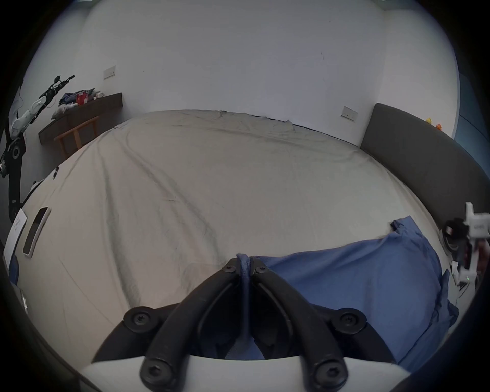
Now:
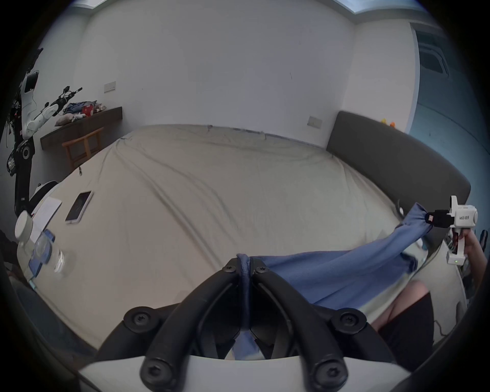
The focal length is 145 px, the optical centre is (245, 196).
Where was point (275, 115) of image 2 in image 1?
[304, 102]
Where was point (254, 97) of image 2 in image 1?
[279, 77]
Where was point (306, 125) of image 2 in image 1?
[339, 117]
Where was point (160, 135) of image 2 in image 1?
[158, 122]
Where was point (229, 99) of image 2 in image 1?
[248, 79]
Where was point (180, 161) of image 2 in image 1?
[165, 159]
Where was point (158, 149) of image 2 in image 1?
[145, 140]
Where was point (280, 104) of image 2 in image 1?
[310, 88]
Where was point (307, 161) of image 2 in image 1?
[350, 163]
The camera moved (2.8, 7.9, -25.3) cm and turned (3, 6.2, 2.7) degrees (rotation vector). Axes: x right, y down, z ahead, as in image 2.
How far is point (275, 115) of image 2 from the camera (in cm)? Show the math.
In image 1: (304, 102)
Lens distortion: too large to triangulate
Estimated depth ≈ 124.5 cm
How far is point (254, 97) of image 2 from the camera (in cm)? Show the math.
In image 1: (279, 77)
Lens distortion: too large to triangulate
Estimated depth ≈ 111.8 cm
